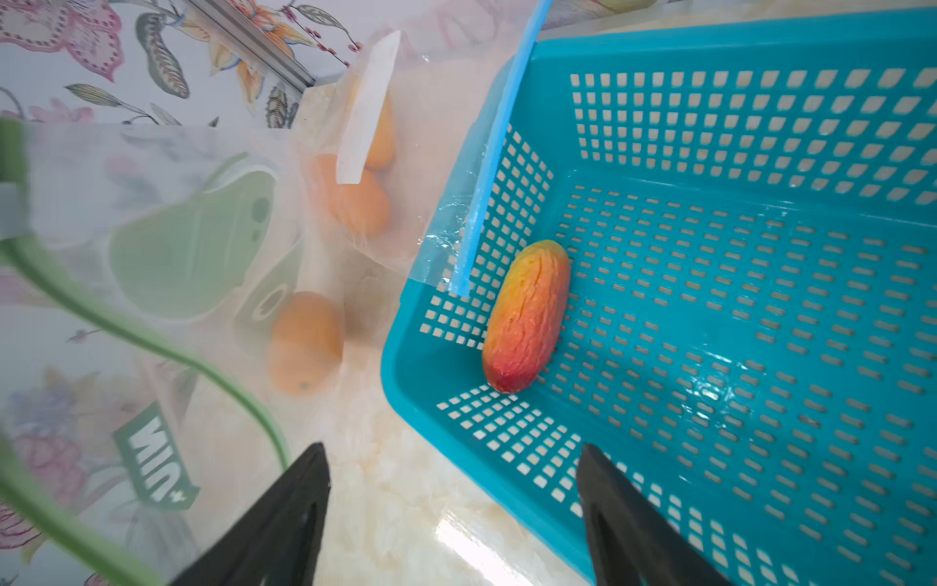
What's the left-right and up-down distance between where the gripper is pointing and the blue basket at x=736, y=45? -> 14.4 cm right and 11.4 cm up in the end effector's frame.
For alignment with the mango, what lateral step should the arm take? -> 5.0 cm right, more or less.
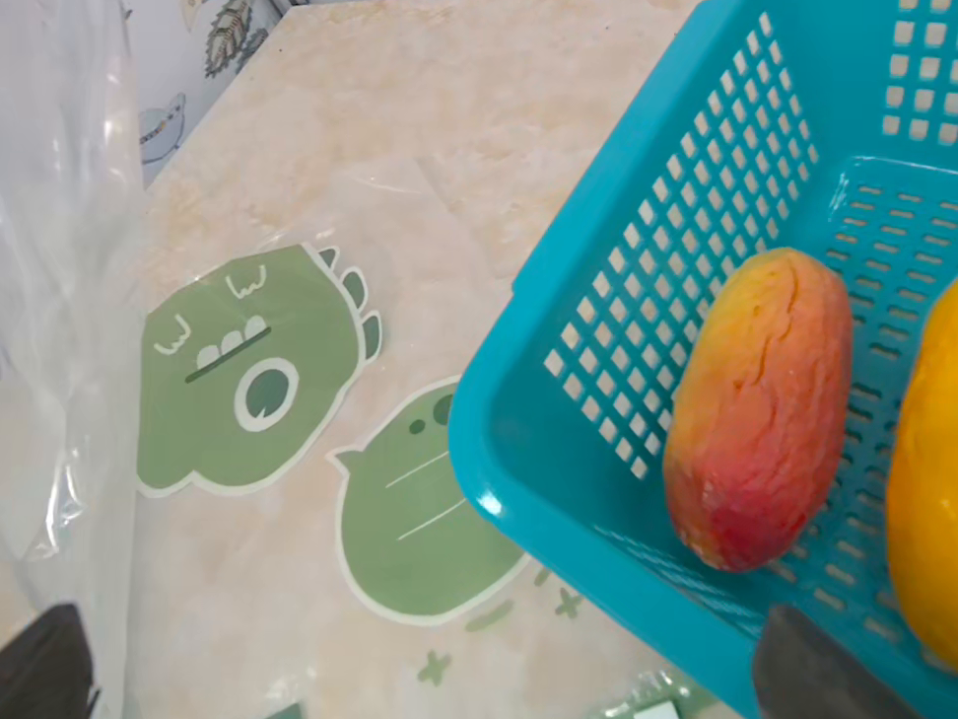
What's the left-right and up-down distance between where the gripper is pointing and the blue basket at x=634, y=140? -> 7.1 cm right and 2.2 cm up in the end effector's frame.
